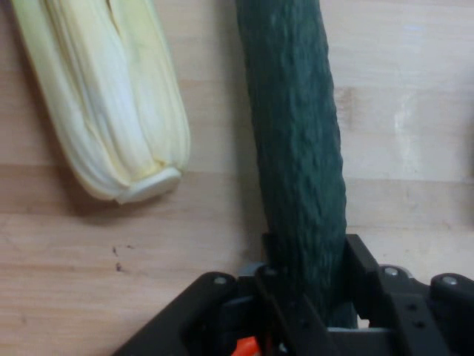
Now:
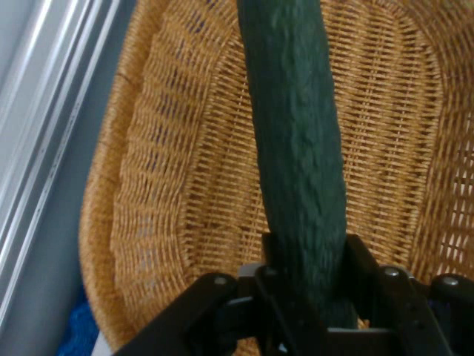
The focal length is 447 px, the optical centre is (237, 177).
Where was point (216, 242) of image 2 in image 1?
out of view
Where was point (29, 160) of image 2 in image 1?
out of view
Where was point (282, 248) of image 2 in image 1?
moved
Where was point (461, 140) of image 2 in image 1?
out of view
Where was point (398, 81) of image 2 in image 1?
out of view
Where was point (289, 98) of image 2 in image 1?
moved
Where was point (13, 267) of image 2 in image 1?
out of view
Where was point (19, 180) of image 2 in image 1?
out of view
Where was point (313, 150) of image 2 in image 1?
moved
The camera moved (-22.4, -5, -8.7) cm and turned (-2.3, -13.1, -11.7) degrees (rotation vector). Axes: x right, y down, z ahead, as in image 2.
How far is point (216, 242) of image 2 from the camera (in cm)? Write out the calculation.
Same point in image 1: out of view, so can't triangulate
Estimated depth: about 34.0 cm
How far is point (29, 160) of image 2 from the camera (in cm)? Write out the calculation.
Same point in image 1: out of view, so can't triangulate
Estimated depth: about 36.6 cm
